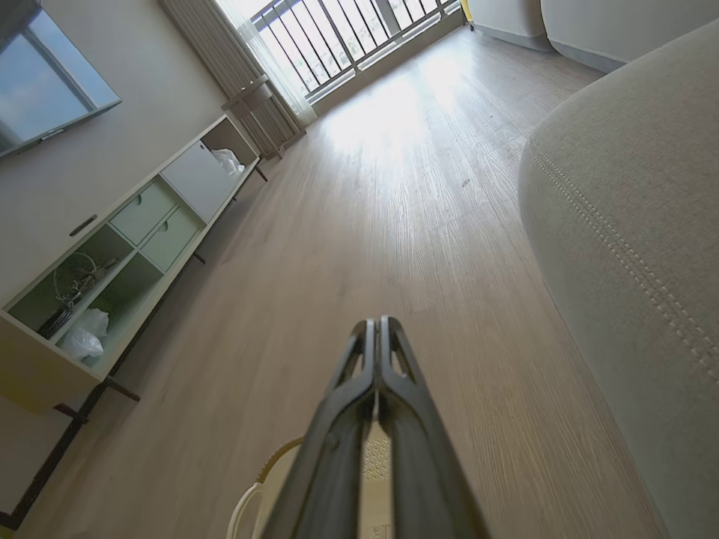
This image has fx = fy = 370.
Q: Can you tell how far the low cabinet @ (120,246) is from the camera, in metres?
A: 1.46
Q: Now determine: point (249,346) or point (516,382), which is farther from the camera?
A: point (249,346)
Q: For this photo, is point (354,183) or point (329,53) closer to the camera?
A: point (354,183)
